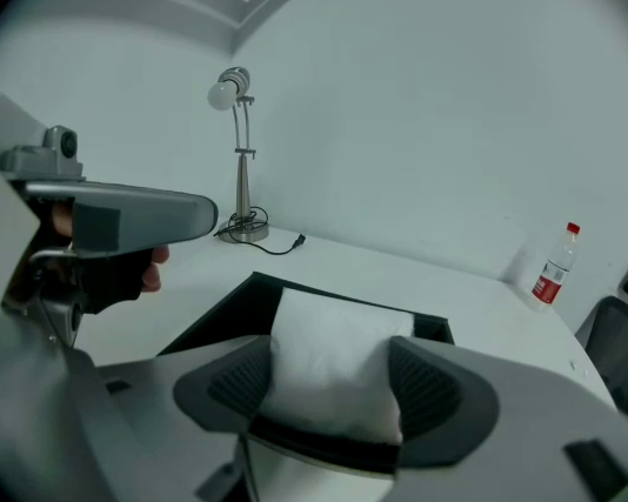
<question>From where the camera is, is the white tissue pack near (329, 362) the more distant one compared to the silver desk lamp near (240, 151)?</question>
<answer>nope</answer>
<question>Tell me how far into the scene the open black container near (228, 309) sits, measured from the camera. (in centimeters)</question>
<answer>15.2 centimeters</answer>
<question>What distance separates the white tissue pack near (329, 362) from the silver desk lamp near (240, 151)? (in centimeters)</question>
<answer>51.3 centimeters</answer>
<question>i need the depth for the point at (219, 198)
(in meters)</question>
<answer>0.709 meters</answer>
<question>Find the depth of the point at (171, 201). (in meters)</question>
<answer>0.072 meters</answer>
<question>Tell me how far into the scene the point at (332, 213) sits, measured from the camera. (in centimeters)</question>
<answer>53.3 centimeters</answer>
